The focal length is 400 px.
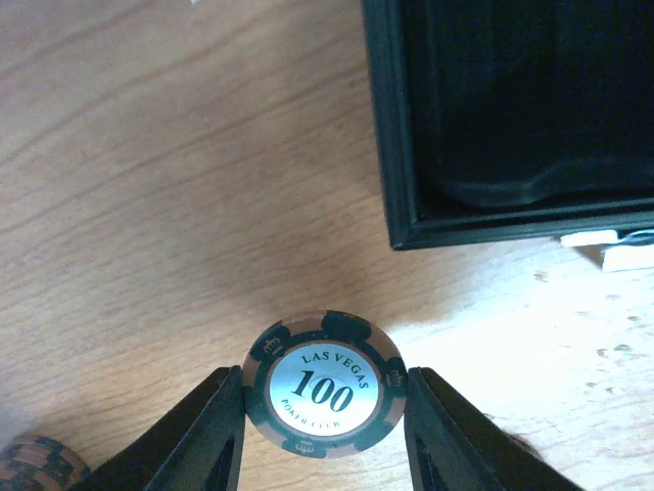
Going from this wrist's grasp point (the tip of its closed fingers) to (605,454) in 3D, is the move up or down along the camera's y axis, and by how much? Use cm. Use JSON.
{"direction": "down", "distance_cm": 2.7}

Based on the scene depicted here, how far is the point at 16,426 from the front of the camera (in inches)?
5.77

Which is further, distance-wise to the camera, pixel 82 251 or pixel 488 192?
pixel 82 251

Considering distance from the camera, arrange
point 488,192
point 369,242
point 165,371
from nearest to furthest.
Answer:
point 488,192 → point 369,242 → point 165,371

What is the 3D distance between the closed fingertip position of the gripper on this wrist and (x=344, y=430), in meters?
0.010

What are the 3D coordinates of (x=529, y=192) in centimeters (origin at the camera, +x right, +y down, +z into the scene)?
(3.2, -0.8, 6.1)

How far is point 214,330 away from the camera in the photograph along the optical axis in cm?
12.3

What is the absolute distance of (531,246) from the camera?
0.102 meters

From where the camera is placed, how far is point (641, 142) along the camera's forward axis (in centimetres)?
6.7

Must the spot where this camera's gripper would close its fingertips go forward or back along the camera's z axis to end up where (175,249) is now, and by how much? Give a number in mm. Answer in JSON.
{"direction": "forward", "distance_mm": 21}

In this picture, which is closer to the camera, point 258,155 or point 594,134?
point 594,134

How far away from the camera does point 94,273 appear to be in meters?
0.123

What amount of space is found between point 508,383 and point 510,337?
0.015 m

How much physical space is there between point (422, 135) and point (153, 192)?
7.6 centimetres

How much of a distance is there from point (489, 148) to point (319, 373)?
0.201 ft

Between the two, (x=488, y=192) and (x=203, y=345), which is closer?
(x=488, y=192)

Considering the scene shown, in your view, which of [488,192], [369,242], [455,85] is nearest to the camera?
[488,192]

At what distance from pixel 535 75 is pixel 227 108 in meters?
0.073

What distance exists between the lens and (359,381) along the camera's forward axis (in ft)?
0.298

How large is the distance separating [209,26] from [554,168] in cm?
8.4

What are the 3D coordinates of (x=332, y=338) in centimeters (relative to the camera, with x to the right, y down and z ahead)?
(0.2, 2.0, 8.9)

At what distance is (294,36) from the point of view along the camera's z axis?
0.096 meters

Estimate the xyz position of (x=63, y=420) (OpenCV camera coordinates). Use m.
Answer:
(-0.094, 0.062, 0.143)

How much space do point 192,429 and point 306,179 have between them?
6.5cm

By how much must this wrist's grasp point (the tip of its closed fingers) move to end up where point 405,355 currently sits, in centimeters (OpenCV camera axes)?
(2.3, -0.3, 2.1)

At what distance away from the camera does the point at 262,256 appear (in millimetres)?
114

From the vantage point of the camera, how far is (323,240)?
0.110 meters
